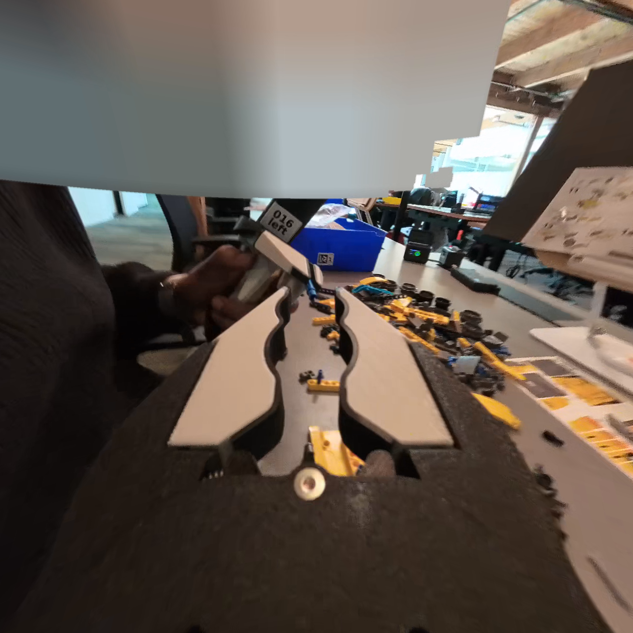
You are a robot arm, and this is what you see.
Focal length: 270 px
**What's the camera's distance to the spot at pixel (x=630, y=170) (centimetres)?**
36 centimetres

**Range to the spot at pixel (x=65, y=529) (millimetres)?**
49 millimetres

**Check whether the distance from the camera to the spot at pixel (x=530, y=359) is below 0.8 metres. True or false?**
true

